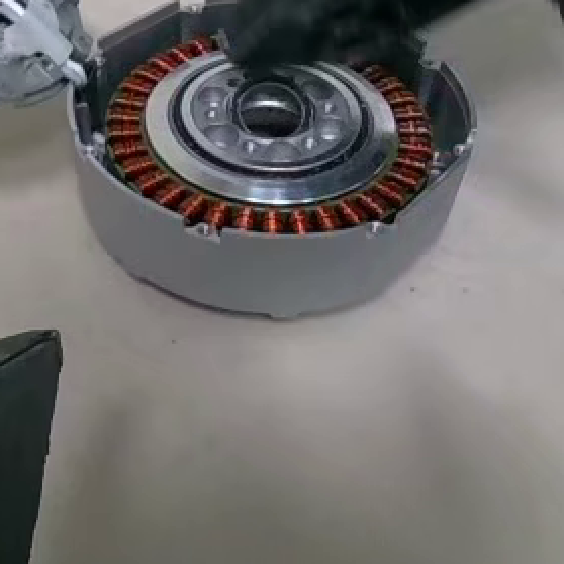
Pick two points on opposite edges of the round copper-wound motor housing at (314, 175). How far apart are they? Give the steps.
Physical span ≈ 8.5 cm
Edge pixels: (70, 110), (449, 212)
Span in pixels = √((449 - 70)² + (212 - 110)²) = 392 px
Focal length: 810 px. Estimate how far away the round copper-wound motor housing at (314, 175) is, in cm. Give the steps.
Distance = focal length · physical span / span in pixels = 810 · 8.5 / 392 = 17.6 cm
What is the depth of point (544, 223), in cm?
19.7
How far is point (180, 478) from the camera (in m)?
0.146
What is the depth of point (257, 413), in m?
0.156
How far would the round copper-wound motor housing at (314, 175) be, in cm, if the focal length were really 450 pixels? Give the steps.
Distance = focal length · physical span / span in pixels = 450 · 8.5 / 392 = 9.8 cm
